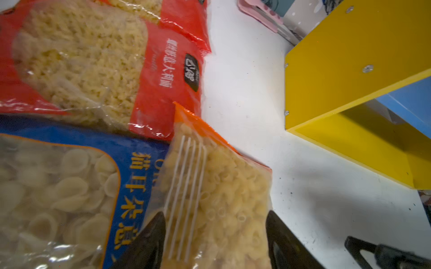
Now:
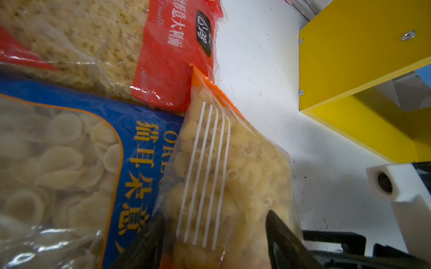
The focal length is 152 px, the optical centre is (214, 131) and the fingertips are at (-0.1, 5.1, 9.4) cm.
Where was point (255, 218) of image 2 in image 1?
[227, 234]
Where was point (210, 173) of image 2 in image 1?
[186, 198]
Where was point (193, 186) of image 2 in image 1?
[171, 208]
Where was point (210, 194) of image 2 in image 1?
[185, 216]
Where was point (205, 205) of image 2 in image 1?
[181, 226]
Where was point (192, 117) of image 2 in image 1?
[174, 148]
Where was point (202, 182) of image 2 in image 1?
[178, 205]
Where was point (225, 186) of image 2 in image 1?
[198, 208]
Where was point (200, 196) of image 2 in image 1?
[176, 218]
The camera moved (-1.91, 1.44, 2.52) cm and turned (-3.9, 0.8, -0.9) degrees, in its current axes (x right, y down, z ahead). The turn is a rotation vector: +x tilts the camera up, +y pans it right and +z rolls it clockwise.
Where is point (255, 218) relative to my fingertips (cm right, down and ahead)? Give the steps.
Same point in image 1: (227, 234)
Lens distortion: small
Without the rotation = (227, 234) rotated by (3.9, -0.8, 0.9) degrees = (223, 220)
Parallax in x = 223 - 255 = -32 px
Pixels from centre = 223 - 214 = 9 px
Depth = (focal length · move right - pixels from centre · move ahead) / parallax = (152 · (-1.91) - 9 · 2.52) / (-32) = (-290.32 - 22.68) / (-32) = -313 / (-32) = 9.8 cm
Right of the camera ≈ 2.6 cm
Down from the camera ≈ 5.3 cm
From the fingertips = (right, down, depth) - fingertips = (2.6, 5.3, 9.8) - (-0.1, 5.1, 9.4) = (2.7, 0.2, 0.4) cm
Between the fingers? maybe
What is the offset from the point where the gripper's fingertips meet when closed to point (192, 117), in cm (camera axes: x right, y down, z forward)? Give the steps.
Same point in image 1: (174, 148)
Lens distortion: small, but non-square pixels can throw off triangulation
Estimated depth ≈ 10.5 cm
Right of the camera = (x - centre x) · depth / focal length = (192 - 214) · 10.5 / 152 = -1.5 cm
Down from the camera = (y - centre y) · depth / focal length = (117 - 131) · 10.5 / 152 = -1.0 cm
From the fingertips = (right, down, depth) - fingertips = (-1.5, -1.0, 10.5) - (-0.1, 5.1, 9.4) = (-1.4, -6.1, 1.1) cm
Between the fingers? no
